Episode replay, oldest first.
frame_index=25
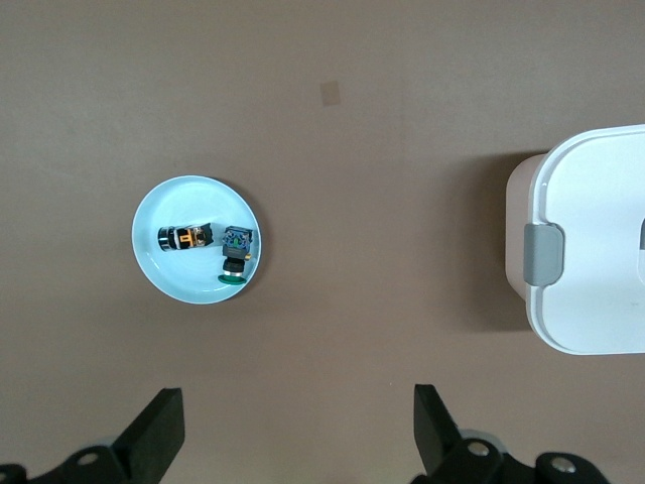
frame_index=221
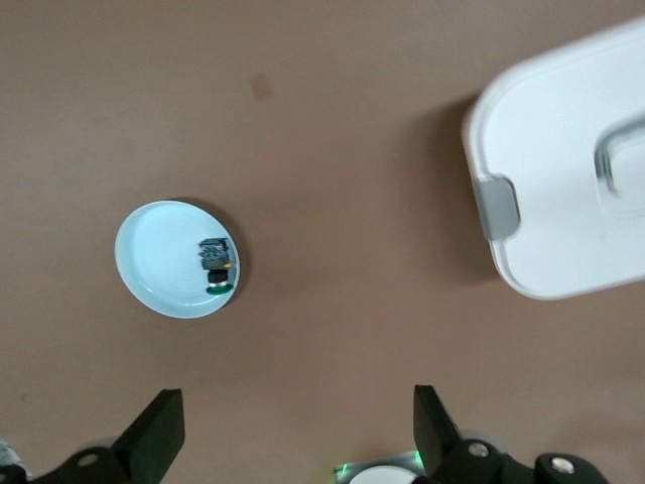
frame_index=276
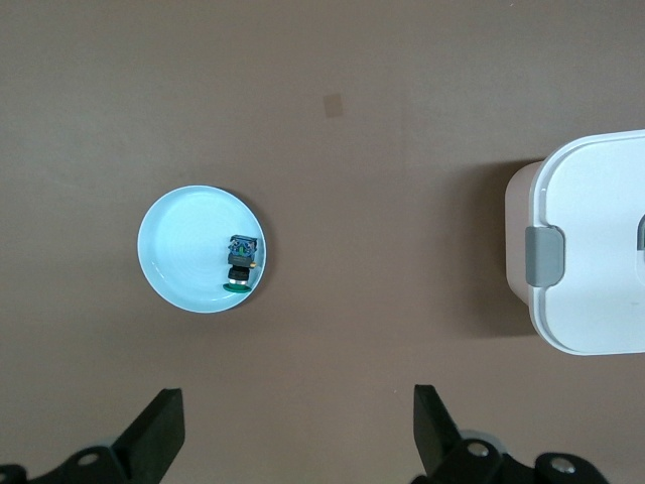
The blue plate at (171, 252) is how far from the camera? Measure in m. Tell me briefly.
About 0.570 m from the camera.
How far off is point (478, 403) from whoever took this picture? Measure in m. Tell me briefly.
Somewhere near 0.598 m.
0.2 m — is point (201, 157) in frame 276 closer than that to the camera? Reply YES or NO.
NO.
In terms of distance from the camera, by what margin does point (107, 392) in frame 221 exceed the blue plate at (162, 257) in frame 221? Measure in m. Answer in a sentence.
The gap is 0.094 m.
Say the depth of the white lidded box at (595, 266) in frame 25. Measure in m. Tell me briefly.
About 0.394 m.
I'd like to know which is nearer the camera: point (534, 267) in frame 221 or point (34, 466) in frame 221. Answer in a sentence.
Pretty sure it's point (534, 267) in frame 221.
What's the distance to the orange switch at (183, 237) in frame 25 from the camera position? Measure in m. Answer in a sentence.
The depth is 0.528 m.
